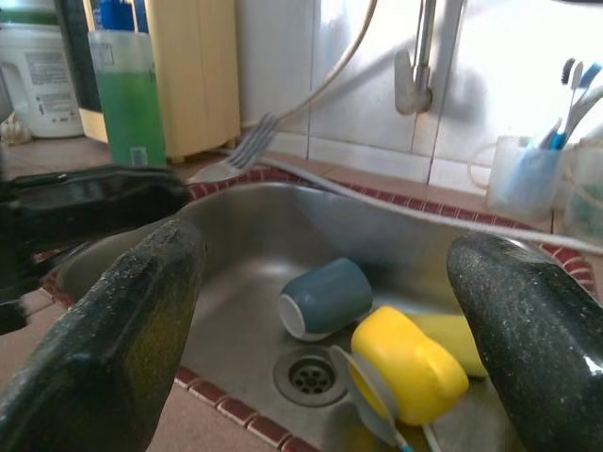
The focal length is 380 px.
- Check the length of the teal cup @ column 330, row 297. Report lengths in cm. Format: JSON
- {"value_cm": 11.2}
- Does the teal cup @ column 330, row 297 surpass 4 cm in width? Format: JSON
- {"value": true}
